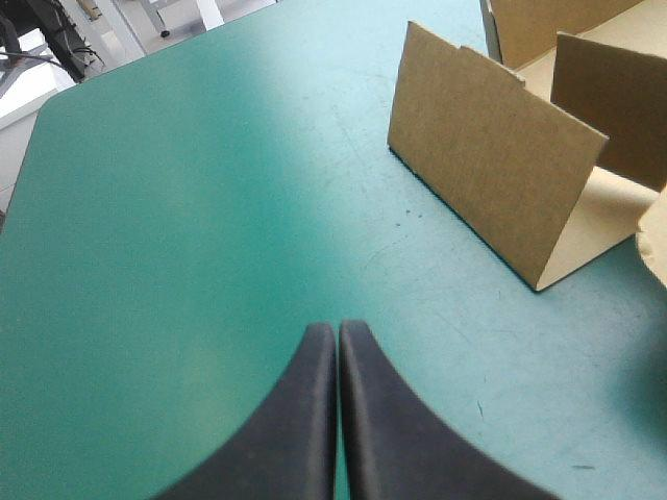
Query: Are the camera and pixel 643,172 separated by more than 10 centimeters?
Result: Yes
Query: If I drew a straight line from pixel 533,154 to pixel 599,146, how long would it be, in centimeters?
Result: 4.1 centimeters
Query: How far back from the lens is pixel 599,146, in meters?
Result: 0.239 meters
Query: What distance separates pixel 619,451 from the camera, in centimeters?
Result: 23.6 centimeters
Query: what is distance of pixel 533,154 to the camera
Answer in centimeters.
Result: 27.7 centimeters
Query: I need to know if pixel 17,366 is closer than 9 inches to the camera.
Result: No
